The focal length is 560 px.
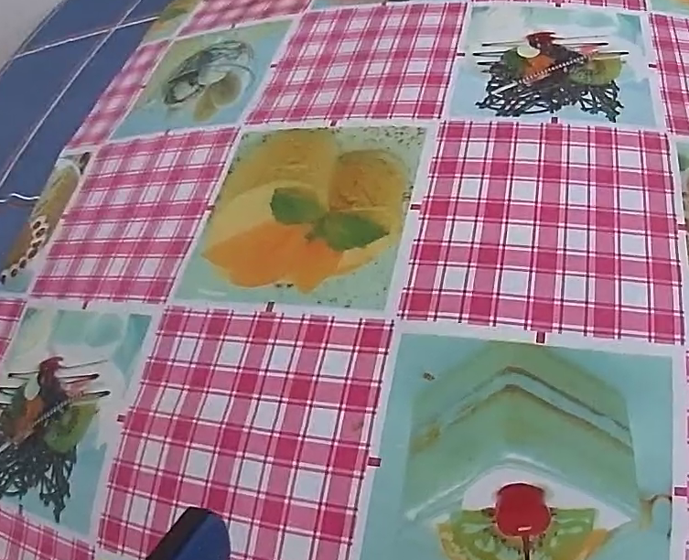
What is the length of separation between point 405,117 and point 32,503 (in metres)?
0.291

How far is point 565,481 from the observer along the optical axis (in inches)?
7.26

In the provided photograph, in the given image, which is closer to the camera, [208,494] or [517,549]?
[517,549]

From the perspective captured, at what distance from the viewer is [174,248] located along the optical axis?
30.5 centimetres

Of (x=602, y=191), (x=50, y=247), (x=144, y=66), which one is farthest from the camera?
(x=144, y=66)

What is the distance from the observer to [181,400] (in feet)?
0.822

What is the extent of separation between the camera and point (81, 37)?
533 mm

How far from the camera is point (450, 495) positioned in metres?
0.195

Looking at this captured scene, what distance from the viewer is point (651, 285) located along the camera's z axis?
217 mm

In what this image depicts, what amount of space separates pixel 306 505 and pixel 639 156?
0.751ft

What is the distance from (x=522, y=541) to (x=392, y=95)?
25.2 centimetres

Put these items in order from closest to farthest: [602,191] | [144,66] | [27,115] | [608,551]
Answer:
[608,551], [602,191], [144,66], [27,115]

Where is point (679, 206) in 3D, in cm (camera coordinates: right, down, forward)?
(15.7, -3.9, 23.3)

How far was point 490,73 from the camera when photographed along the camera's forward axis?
31.3 cm

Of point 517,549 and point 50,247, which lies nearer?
point 517,549

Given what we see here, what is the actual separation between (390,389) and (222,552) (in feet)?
0.437

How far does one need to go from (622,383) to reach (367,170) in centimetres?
16.8

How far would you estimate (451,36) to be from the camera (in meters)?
0.341

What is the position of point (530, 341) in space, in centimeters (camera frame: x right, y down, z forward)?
(7.5, 2.5, 21.9)

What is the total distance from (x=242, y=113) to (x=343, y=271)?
153 millimetres

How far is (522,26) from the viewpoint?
0.331 meters

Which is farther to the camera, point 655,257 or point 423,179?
point 423,179

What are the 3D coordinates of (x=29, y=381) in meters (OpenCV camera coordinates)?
(-0.186, 0.051, 0.288)
